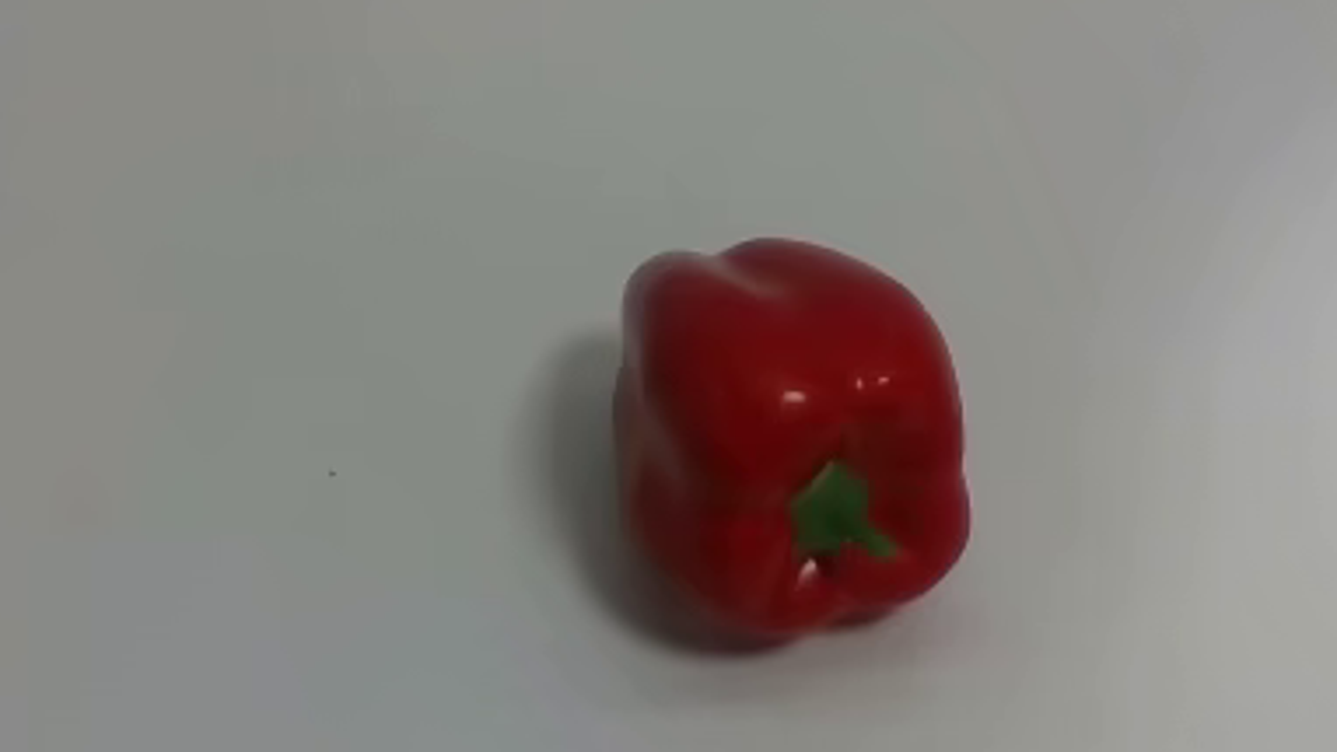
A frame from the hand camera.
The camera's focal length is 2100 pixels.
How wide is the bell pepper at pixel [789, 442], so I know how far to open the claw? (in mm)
71 millimetres

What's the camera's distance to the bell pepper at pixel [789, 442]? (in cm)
The depth is 41.2 centimetres.

